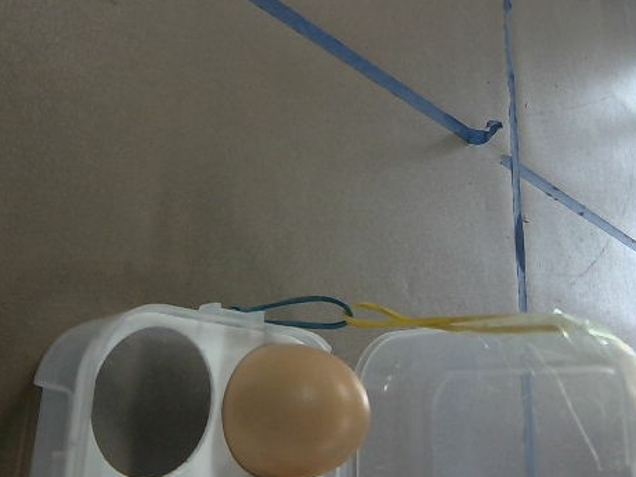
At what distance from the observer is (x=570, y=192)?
21.08 inches

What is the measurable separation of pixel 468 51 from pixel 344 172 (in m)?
0.18

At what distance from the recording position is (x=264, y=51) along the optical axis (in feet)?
0.95

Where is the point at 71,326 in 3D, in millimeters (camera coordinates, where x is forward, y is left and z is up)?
(200, 78, -28)

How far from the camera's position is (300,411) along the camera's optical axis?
0.20m

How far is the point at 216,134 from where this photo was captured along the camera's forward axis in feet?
0.85

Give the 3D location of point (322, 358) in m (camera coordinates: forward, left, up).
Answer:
(0.212, -0.001, -0.039)

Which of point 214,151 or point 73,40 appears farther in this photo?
point 214,151

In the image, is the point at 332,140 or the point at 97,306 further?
the point at 332,140

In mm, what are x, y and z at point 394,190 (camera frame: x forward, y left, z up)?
(349, -41, 26)

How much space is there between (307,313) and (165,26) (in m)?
0.13

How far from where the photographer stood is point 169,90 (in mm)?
245

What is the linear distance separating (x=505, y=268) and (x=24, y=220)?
12.43 inches

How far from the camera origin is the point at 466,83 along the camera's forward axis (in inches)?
17.05

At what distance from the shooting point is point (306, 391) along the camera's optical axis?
200 mm

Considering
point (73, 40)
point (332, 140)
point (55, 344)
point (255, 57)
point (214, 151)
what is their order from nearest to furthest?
point (55, 344) < point (73, 40) < point (214, 151) < point (255, 57) < point (332, 140)

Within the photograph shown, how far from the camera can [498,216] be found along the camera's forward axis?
0.43m

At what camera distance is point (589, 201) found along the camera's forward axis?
0.56m

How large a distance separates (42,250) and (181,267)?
0.05m

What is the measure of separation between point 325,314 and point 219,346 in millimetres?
93

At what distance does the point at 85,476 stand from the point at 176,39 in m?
0.17

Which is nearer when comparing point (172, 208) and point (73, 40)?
point (73, 40)

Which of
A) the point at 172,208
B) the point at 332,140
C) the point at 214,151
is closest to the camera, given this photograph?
the point at 172,208
